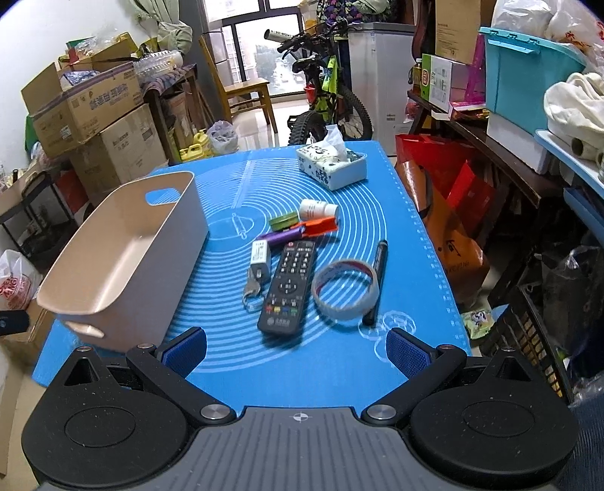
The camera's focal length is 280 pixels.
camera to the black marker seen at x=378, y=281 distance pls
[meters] 0.361 metres
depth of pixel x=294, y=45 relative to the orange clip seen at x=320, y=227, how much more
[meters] 0.660 metres
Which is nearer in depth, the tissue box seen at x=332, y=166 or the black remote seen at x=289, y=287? The black remote
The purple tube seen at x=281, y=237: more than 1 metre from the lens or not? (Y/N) N
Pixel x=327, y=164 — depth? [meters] 0.520 metres
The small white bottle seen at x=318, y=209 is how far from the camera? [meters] 0.452 metres
